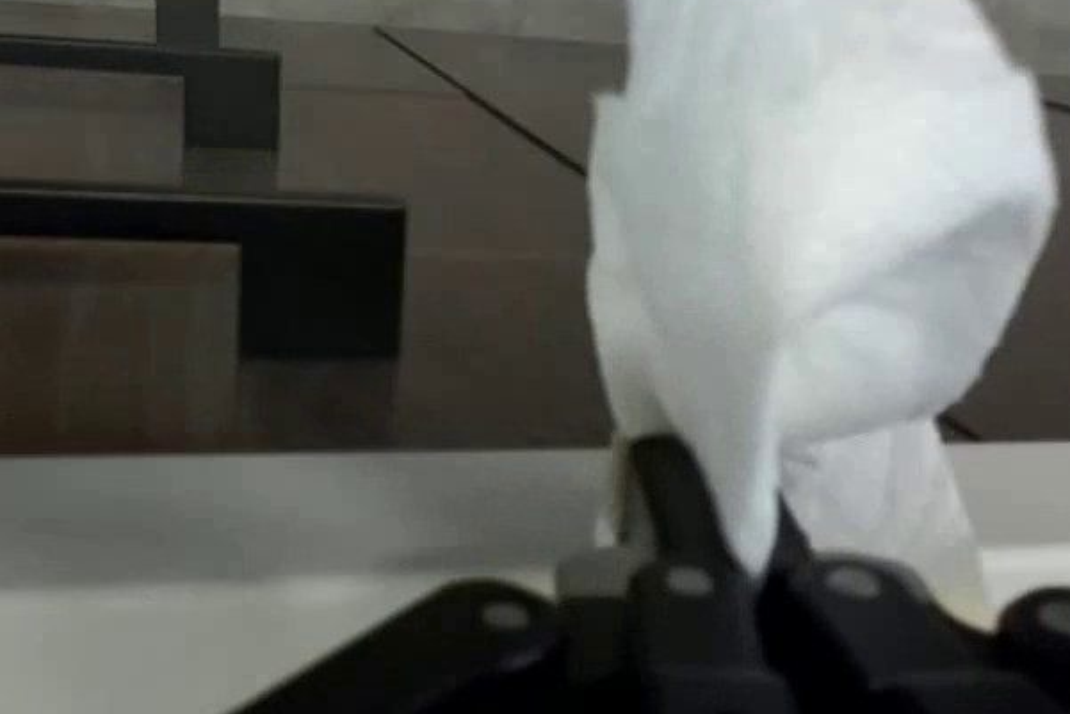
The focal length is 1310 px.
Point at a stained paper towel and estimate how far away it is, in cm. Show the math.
Position in the image: (825, 191)
Endpoints: (595, 132), (1050, 213)
Size in the image = sqrt((1050 - 595)^2 + (213 - 132)^2) = 462 px
Actual size: about 5.5 cm
Distance from the camera = focal length * actual size / size in the image = 1310 * 5.5 / 462 = 15.6 cm
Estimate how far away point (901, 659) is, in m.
0.11
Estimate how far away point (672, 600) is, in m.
0.12
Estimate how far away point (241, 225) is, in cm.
26.7
